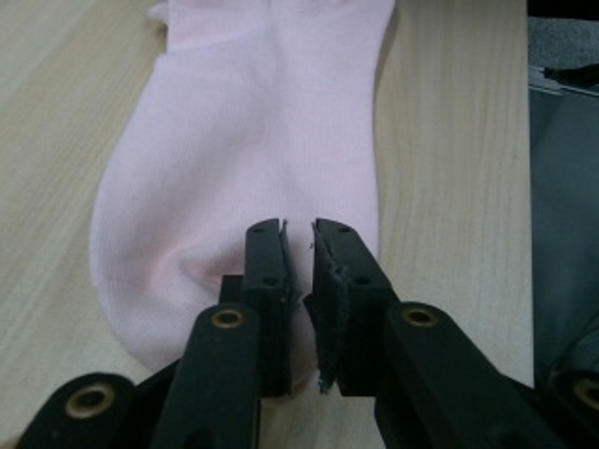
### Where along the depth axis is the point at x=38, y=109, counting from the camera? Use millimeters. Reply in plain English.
From where the picture was taken, the point at x=38, y=109 is about 140mm away.

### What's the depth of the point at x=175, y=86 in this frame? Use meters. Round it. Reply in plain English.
The point at x=175, y=86 is at a depth of 0.15m.

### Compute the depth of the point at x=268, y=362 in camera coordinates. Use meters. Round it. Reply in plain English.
The point at x=268, y=362 lies at roughly 0.07m from the camera.

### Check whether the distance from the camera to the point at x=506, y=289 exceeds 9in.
nope

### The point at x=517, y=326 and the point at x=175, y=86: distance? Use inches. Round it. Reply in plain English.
distance from the point at x=517, y=326 to the point at x=175, y=86 is roughly 5in

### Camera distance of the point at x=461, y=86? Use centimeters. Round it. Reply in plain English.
The depth of the point at x=461, y=86 is 17cm.

